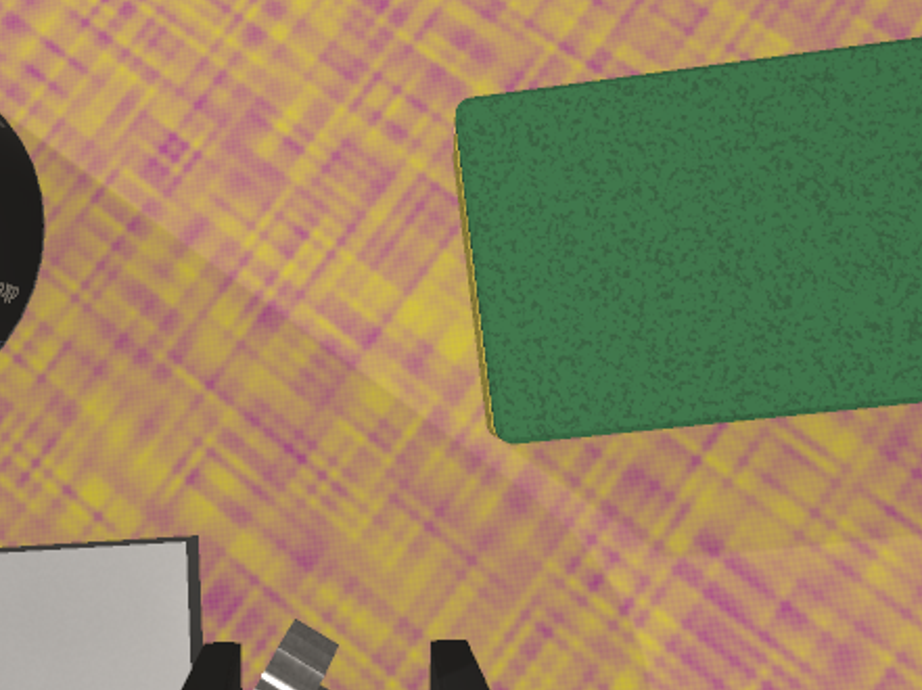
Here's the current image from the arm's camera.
From the current fingertip position, the sponge seen at (749, 239) is reached by moving seven centimetres to the right, seven centimetres up and one centimetre forward.
The distance from the fingertips to the tile seen at (47, 647) is six centimetres.
Measured left/right from the fingertips, the point at (897, 502) sits ten centimetres to the right.
For the fingertips to be even with the point at (897, 502), the arm must advance two centimetres.
The point at (477, 99) lies ahead of the gripper tips, along the gripper axis, by two centimetres.
According to the wrist camera, the point at (897, 502) sits relative to the claw's center line at two centimetres up.
